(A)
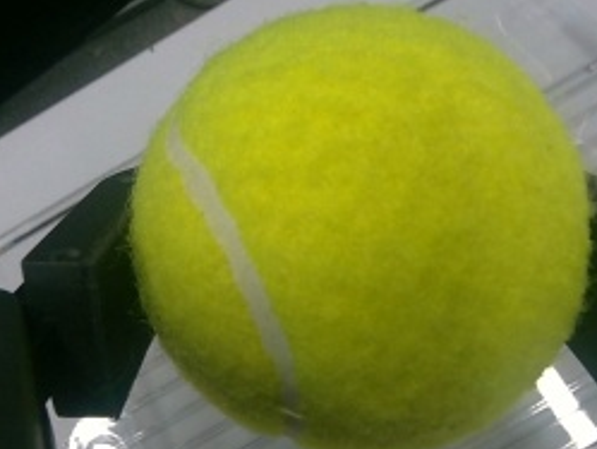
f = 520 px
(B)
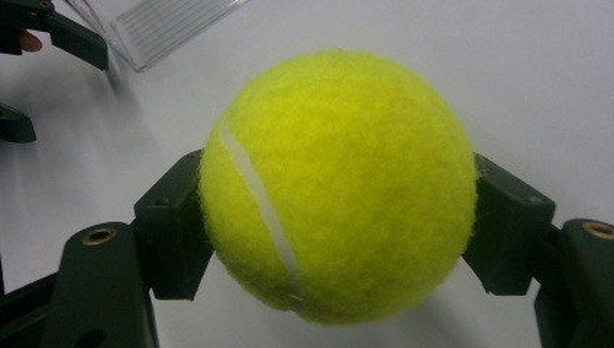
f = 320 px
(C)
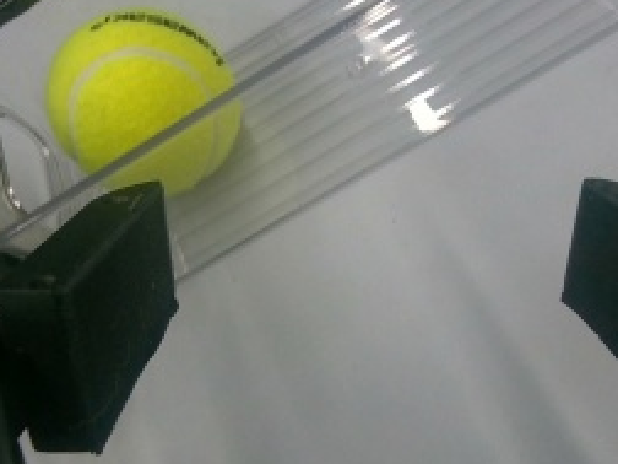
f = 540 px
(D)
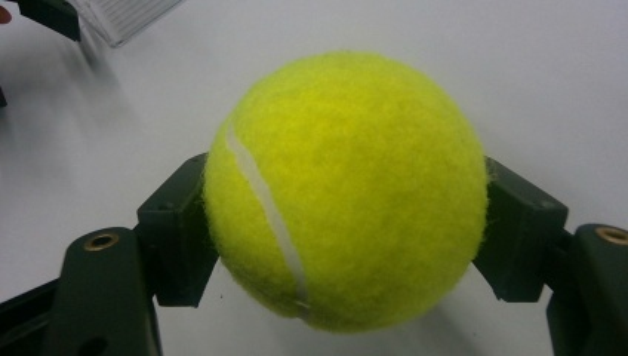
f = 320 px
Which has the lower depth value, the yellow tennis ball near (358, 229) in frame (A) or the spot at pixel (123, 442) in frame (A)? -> The yellow tennis ball near (358, 229) in frame (A).
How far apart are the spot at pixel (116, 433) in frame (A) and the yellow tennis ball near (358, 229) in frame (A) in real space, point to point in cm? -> 16.2 centimeters.
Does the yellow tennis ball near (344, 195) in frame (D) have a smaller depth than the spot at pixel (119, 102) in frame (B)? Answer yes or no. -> Yes.
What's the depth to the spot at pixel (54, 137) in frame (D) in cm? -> 24.2 centimeters.
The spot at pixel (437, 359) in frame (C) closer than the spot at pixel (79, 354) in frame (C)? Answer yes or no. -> No.
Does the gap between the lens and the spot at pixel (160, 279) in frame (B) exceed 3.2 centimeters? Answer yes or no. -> Yes.
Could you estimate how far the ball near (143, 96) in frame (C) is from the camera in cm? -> 17.6 centimeters.
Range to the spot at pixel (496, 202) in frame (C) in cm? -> 18.5 centimeters.
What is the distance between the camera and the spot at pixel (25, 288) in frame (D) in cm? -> 18.7 centimeters.
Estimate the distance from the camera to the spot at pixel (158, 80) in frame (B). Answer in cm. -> 25.6 centimeters.
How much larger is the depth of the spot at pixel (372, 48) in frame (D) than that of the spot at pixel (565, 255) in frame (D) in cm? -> 13.5 centimeters.
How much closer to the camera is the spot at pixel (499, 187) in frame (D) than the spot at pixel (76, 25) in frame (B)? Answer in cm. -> 13.7 centimeters.
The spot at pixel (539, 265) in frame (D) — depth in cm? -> 7.4 centimeters.
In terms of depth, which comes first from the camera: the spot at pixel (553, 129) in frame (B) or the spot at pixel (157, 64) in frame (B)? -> The spot at pixel (553, 129) in frame (B).
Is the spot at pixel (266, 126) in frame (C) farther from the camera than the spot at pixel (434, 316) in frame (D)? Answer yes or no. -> Yes.
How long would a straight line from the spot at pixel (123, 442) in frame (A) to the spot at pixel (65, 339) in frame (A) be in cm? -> 12.2 centimeters.
